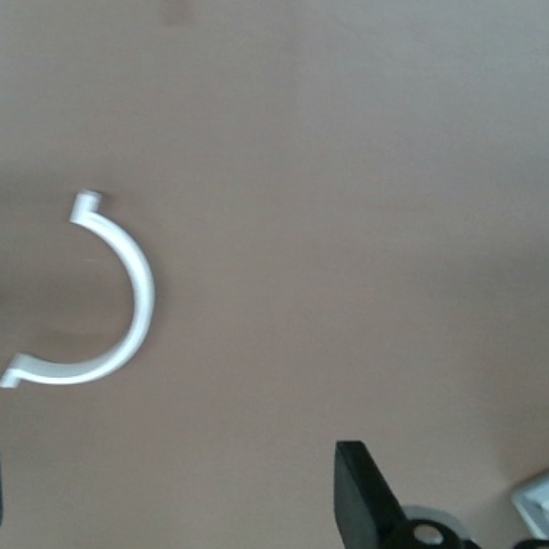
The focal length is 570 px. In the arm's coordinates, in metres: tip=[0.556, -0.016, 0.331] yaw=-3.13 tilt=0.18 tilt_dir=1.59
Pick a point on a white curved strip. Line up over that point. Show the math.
White curved strip: at (28, 368)
Going straight down, the gripper lands at: (193, 211)
Error right in the picture: about -0.154 m
Error up in the picture: about -0.141 m
Picture right, in the arm's axes = (cos(yaw), sin(yaw)) = (cos(-3.13), sin(-3.13)) = (-1.000, -0.012)
Picture up, in the arm's axes = (-sin(yaw), cos(yaw)) = (0.012, -1.000)
Move = error right * picture right + error up * picture up = -0.154 * (-1.000, -0.012) + (-0.141) * (0.012, -1.000) = (0.152, 0.143) m
Target = tip + move = (0.556, -0.016) + (0.152, 0.143) = (0.708, 0.127) m
Length of the move = sqrt(0.152^2 + 0.143^2) = 0.209 m
Already lined up (within 0.02 m)? 0.209 >= 0.02, so no
